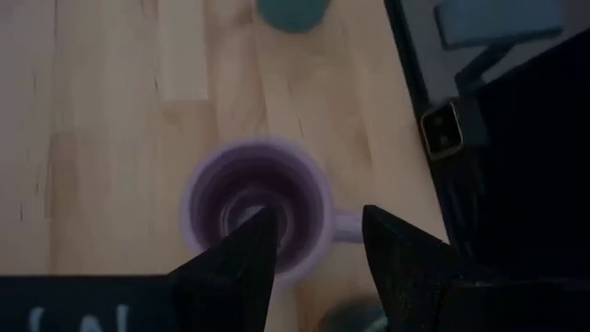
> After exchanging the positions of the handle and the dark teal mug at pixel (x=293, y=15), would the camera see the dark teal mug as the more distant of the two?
No.
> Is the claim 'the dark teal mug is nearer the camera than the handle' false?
Yes.
